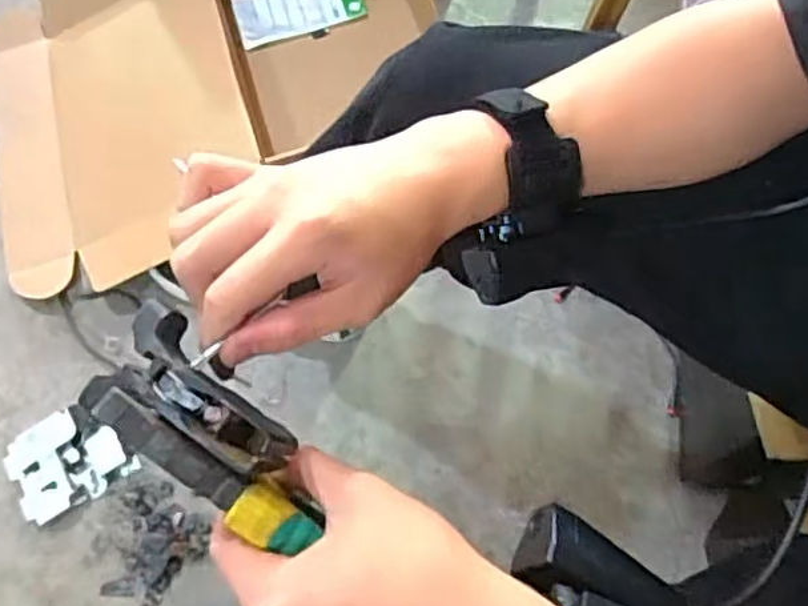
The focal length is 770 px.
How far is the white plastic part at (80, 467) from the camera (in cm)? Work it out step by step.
Edge pixels: (25, 519), (136, 456)
True size ≈ 13.5 cm
Apparent size = sqrt((136 - 25)^2 + (519 - 456)^2) = 128 px
Depth = focal length * true size / apparent size = 770 * 13.5 / 128 = 81.2 cm
